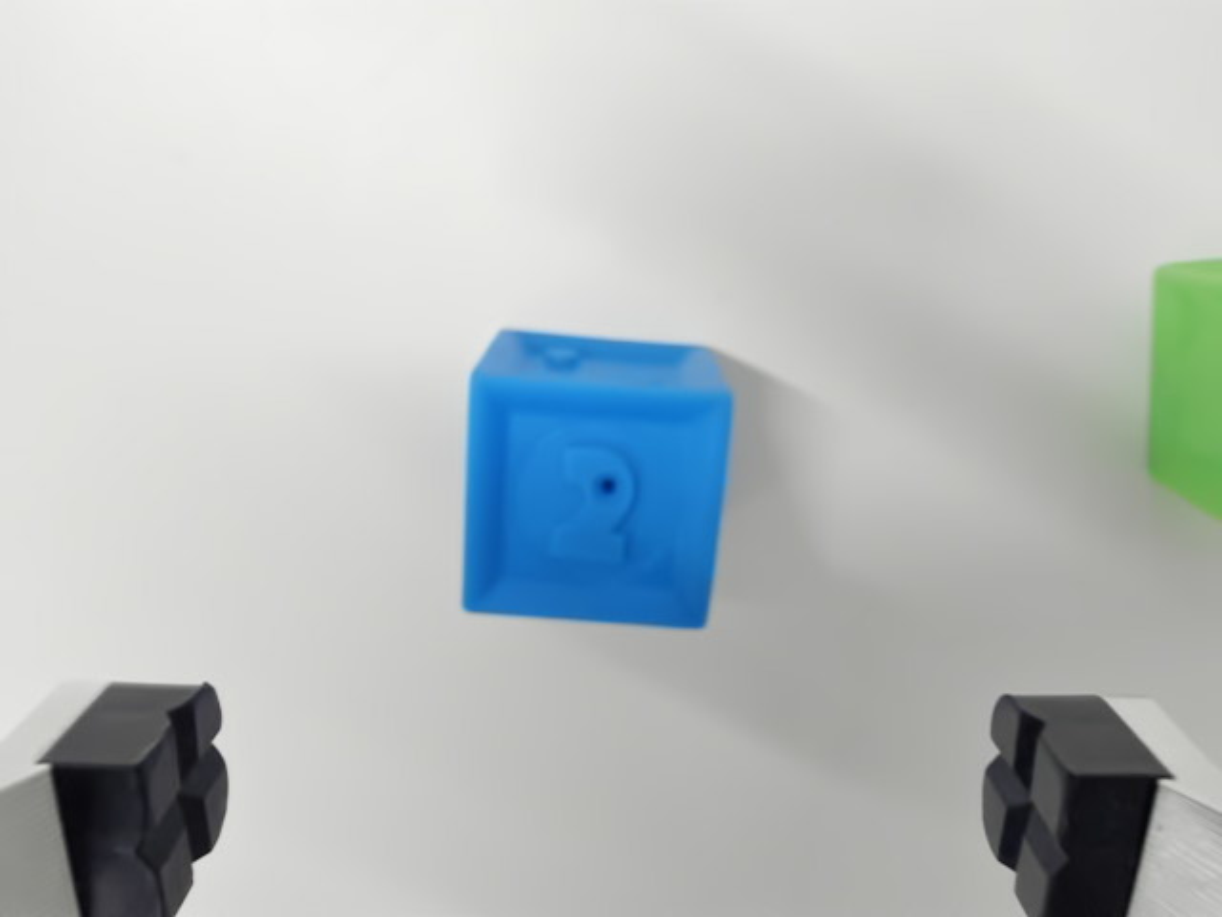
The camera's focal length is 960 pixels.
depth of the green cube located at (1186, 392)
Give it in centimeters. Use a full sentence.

The camera sees the green cube located at (1186, 392) at a depth of 22.9 cm.

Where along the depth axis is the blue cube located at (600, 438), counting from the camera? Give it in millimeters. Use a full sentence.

Along the camera's viewing axis, the blue cube located at (600, 438) is 198 mm out.

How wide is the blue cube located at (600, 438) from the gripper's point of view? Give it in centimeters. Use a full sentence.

The span of the blue cube located at (600, 438) from edge to edge is 5.2 cm.

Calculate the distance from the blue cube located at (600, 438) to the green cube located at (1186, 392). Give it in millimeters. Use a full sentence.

The vector from the blue cube located at (600, 438) to the green cube located at (1186, 392) has a length of 141 mm.

